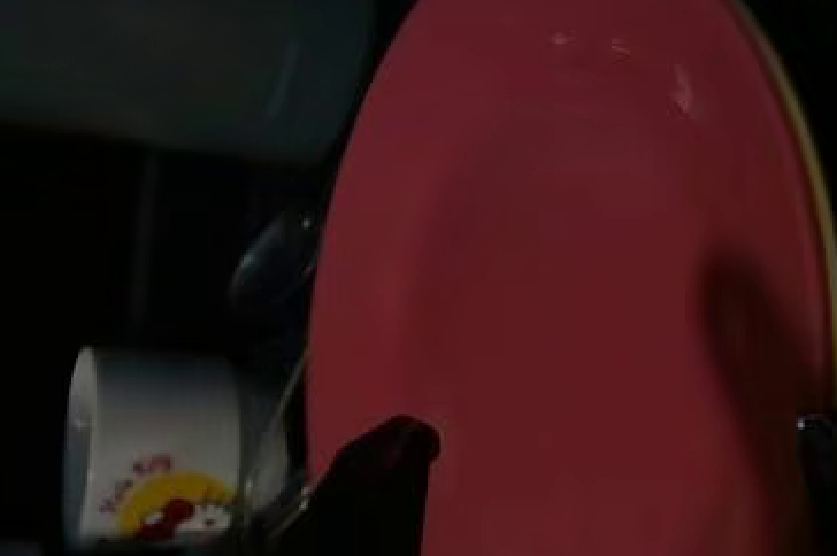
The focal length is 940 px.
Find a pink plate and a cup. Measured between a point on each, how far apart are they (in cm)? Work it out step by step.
Pink plate: at (576, 269), depth ≈ 20.4 cm
Cup: at (166, 426), depth ≈ 36.4 cm
Offset across the image ≈ 16.2 cm
Depth offset = 36.4 − 20.4 = 16.0 cm
Total distance = √(offset across the image² + depth offset²) = √(16.2² + 16.0²) = 22.8 cm
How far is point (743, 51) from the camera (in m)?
0.141
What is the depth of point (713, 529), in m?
0.162
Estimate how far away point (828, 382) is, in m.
0.128
